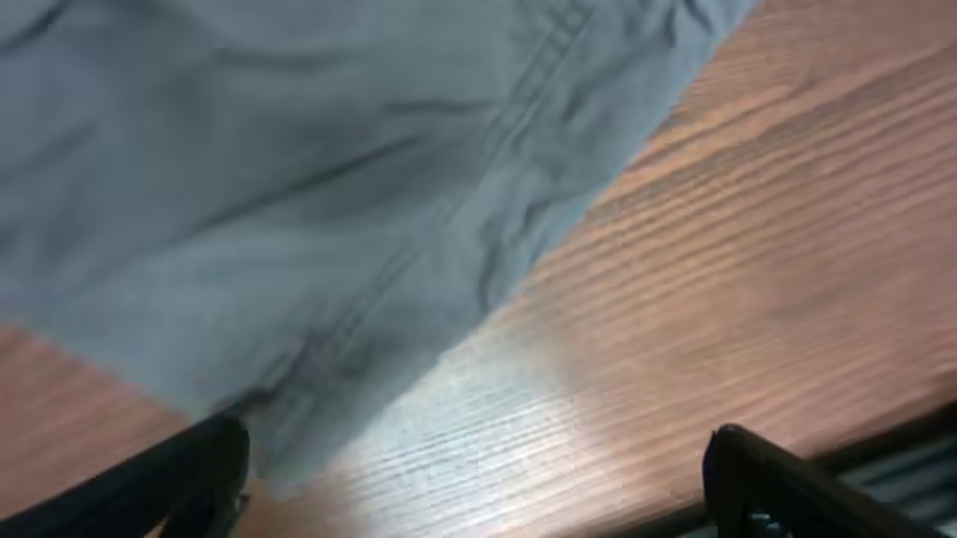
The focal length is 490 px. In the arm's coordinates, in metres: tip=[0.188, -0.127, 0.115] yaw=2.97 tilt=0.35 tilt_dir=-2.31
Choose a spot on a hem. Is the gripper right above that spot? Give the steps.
Hem: at (423, 307)
Spot straight below the gripper: (424, 300)
Error right in the image ≈ 0.001 m
Error up in the image ≈ -0.003 m
Image right, in the arm's axes = (cos(yaw), sin(yaw)) = (cos(2.97), sin(2.97)) = (-0.985, 0.171)
Image up, in the arm's axes = (-sin(yaw), cos(yaw)) = (-0.171, -0.985)
Move = error right × image right + error up × image up = 0.001 × (-0.985, 0.171) + (-0.003) × (-0.171, -0.985) = (0.000, 0.003) m
New position = tip + move = (0.188, -0.127) + (0.000, 0.003) = (0.188, -0.124) m
Length of the move = √(0.000² + 0.003²) = 0.003 m
Lined up (within 0.02 m)? 0.003 < 0.02, so yes
